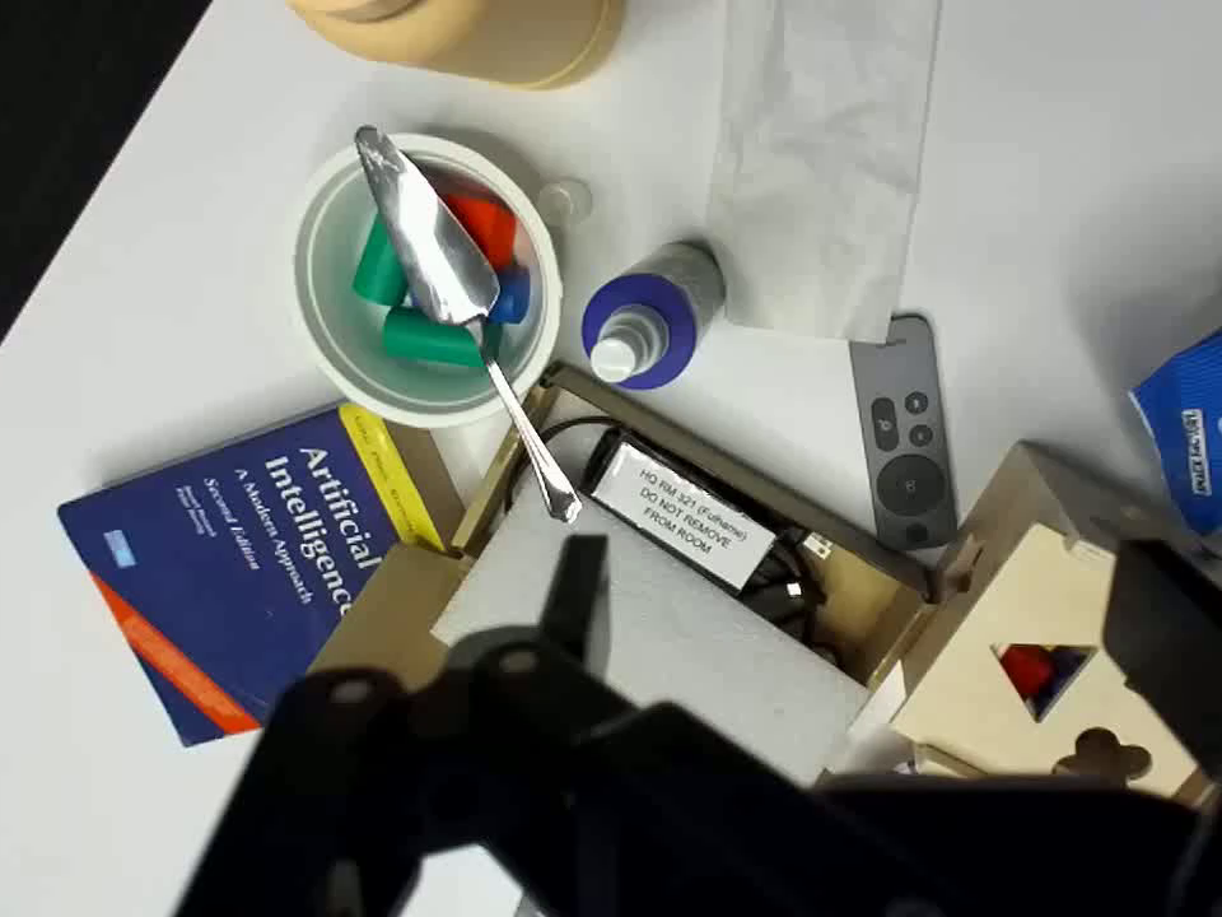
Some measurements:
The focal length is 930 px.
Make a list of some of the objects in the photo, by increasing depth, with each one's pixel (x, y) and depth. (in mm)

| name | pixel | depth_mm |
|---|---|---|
| white plastic bowl | [336, 213] | 505 |
| gray remote control | [898, 390] | 528 |
| black power adapter | [735, 541] | 536 |
| white foam block | [674, 634] | 539 |
| cardboard box | [875, 592] | 557 |
| blue book | [225, 571] | 588 |

